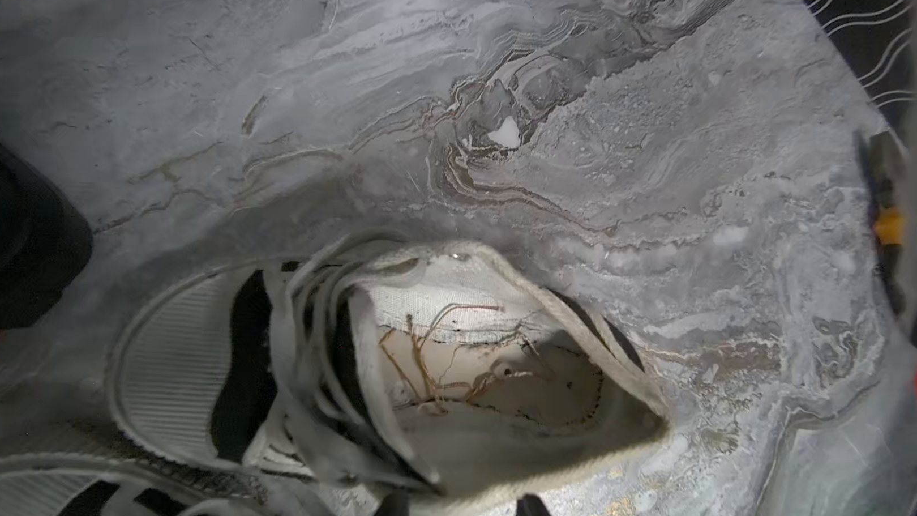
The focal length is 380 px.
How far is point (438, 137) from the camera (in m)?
0.227
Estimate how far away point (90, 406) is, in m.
0.174
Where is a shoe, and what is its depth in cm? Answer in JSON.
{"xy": [399, 368], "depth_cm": 20.9}
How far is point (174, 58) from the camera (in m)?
0.196
